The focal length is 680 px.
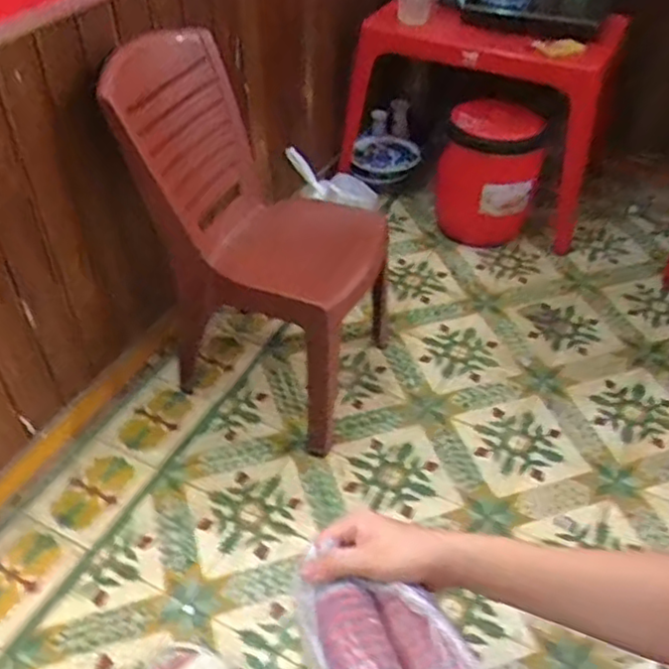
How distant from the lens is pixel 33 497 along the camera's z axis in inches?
50.82

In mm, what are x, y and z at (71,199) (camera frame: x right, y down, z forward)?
(-450, -232, 1166)

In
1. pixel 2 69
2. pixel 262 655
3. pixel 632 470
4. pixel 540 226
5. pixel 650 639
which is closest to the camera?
pixel 650 639

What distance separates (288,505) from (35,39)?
883 millimetres

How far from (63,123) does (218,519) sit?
73.9 centimetres

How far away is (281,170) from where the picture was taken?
5.683ft

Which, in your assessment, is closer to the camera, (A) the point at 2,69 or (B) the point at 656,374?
(A) the point at 2,69

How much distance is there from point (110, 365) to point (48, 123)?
1.605ft

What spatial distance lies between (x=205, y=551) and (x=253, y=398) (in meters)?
0.37

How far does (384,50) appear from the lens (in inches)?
69.80

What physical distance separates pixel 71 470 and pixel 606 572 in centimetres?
110.3

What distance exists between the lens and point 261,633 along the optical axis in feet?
3.65

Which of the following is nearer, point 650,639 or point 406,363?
point 650,639

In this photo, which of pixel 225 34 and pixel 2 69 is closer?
pixel 2 69

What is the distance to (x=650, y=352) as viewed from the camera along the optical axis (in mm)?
1573

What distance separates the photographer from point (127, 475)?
134.5cm

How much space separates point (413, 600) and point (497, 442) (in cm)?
88.0

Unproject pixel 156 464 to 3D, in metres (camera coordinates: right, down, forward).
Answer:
(-0.358, 0.260, 1.366)

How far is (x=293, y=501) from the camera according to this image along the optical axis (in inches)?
50.88

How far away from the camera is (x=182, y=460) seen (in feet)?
4.47

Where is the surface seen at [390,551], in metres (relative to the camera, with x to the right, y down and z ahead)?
(0.047, 0.181, 0.567)

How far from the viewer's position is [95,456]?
1.38 meters

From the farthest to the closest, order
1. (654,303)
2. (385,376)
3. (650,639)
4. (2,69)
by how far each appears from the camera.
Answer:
1. (654,303)
2. (385,376)
3. (2,69)
4. (650,639)
